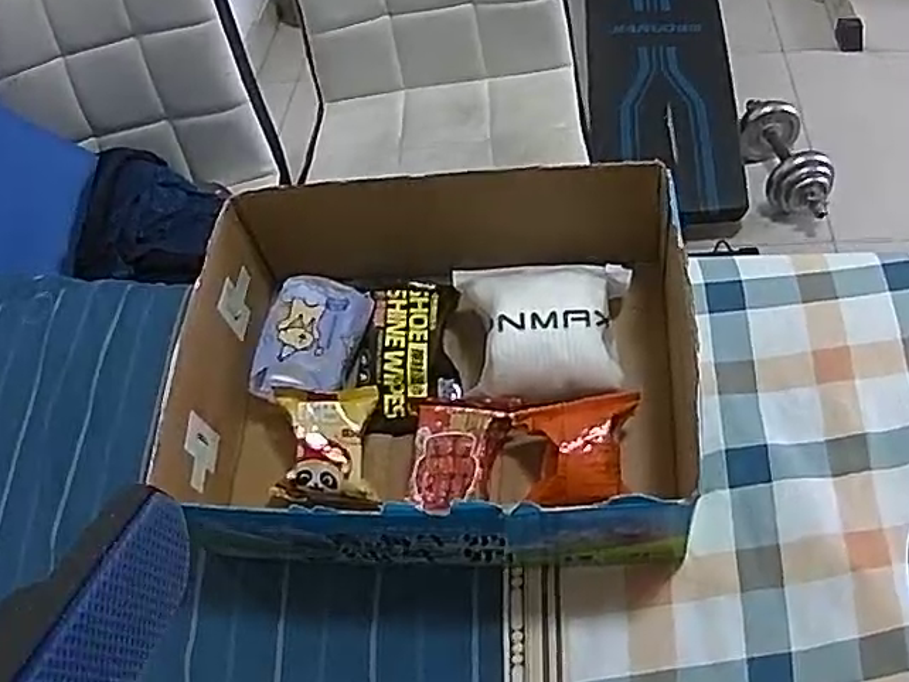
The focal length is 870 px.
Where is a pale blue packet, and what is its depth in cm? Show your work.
Location: (306, 341)
Opposite edges: (293, 391), (331, 280)
Size in the image = √((331 − 293)² + (391 − 280)²) = 117 px
True size ≈ 8.6 cm
Distance from the camera = focal length × true size / size in the image = 870 × 8.6 / 117 = 63.9 cm
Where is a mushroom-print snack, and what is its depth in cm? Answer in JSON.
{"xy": [316, 449], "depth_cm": 54.6}
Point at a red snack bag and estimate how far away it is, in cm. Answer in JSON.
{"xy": [455, 449], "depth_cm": 55.5}
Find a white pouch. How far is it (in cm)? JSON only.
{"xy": [547, 341], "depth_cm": 57.0}
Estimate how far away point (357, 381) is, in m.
0.607
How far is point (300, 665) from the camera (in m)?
0.493
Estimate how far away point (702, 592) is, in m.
0.506
